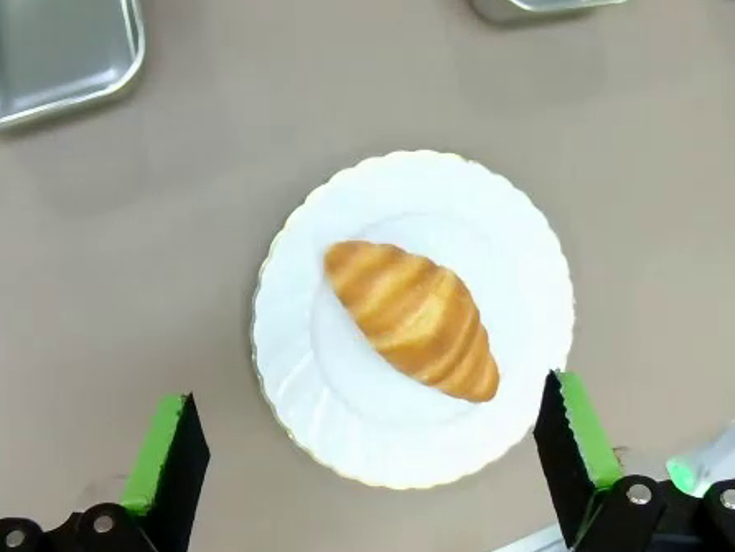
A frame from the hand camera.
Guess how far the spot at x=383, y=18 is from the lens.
39.6 centimeters, roughly.
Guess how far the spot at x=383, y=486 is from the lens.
41.1 centimeters, roughly.
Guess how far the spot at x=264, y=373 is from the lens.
37.4 centimeters, roughly.
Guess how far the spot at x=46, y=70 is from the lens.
33.3 centimeters, roughly.
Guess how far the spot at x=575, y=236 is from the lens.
43.6 centimeters, roughly.
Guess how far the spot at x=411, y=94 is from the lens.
40.2 centimeters, roughly.
